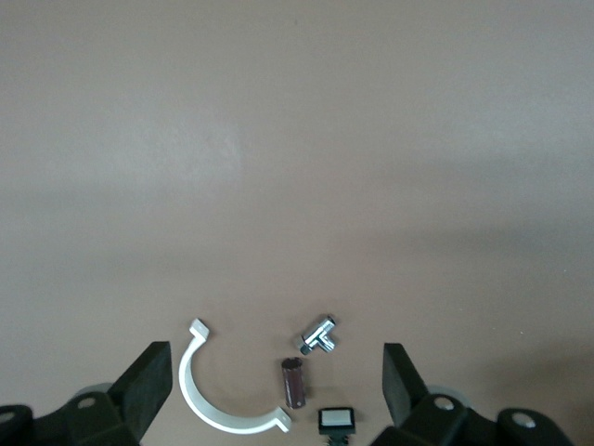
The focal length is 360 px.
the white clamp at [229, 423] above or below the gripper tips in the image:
Below
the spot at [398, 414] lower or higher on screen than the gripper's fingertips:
Lower
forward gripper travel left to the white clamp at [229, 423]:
33.0cm
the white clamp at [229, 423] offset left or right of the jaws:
Left by 9.2cm
